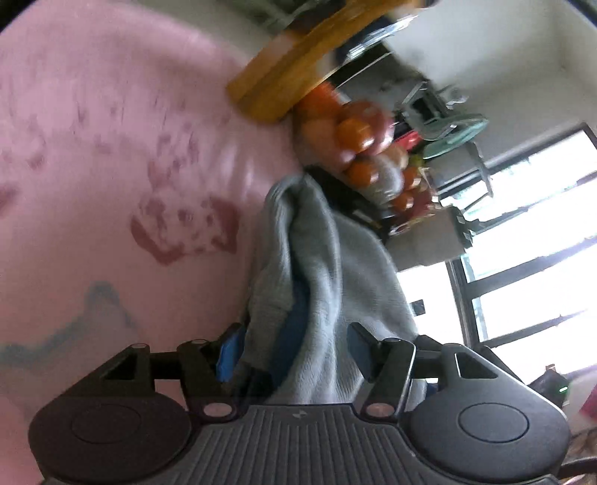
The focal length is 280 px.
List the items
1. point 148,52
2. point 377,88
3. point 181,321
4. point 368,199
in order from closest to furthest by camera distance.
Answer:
point 181,321 → point 148,52 → point 368,199 → point 377,88

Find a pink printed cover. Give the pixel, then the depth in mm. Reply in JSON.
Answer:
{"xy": [93, 149], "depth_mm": 161}

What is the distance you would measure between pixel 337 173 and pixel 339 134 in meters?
0.054

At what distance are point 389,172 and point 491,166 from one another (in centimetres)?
266.1

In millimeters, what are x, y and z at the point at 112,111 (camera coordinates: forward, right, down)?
(180, -171, -137)

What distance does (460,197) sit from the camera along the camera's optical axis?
8.260 ft

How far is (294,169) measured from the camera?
1.105 feet

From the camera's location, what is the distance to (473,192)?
237.4 centimetres

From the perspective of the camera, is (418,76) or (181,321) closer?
(181,321)

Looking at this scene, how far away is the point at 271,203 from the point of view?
0.207 metres

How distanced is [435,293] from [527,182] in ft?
5.121

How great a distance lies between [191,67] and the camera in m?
0.270

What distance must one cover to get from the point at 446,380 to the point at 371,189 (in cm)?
35.3

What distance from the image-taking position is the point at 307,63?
24.8cm

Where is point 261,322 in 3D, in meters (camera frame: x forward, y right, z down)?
(0.165, -0.024, 0.035)

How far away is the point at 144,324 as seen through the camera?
0.159 metres

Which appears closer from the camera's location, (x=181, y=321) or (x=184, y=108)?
(x=181, y=321)

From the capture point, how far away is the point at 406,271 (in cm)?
48.3

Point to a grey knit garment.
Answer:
(317,261)
